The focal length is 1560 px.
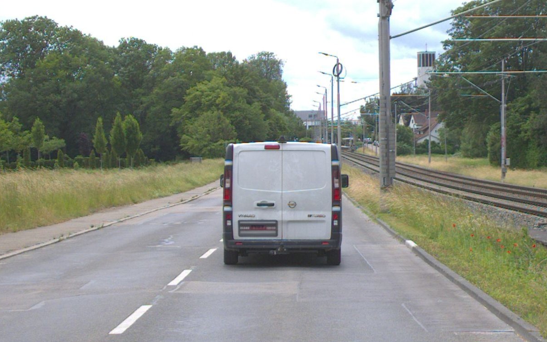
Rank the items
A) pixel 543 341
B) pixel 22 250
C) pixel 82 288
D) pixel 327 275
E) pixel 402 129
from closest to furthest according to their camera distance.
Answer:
1. pixel 543 341
2. pixel 82 288
3. pixel 327 275
4. pixel 22 250
5. pixel 402 129

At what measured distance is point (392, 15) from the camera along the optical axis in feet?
153

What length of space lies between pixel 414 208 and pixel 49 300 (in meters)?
20.2

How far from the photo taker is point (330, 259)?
23697 millimetres

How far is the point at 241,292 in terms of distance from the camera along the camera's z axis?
1918 centimetres

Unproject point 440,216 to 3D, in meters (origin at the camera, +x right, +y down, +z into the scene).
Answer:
(3.60, 0.99, 33.52)

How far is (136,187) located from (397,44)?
21.5 metres

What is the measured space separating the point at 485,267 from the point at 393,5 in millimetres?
24643

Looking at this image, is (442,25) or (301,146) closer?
(301,146)

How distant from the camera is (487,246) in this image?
26114mm

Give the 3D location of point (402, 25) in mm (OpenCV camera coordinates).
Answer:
(3869, -4321, 46553)

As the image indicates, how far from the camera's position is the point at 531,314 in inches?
607

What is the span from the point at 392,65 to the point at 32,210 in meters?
12.3

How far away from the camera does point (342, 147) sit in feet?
76.0

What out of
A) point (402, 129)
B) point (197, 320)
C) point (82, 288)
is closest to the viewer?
point (197, 320)

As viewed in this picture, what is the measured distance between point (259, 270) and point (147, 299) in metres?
5.40

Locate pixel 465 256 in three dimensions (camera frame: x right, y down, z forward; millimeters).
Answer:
(3159, 1397, 25523)

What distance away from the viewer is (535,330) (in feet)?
46.0

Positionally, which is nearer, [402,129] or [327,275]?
[327,275]

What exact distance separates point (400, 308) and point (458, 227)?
14.0 metres

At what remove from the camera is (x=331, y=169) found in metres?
23.1

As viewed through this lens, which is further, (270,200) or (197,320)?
(270,200)

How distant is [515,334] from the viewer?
47.0 feet
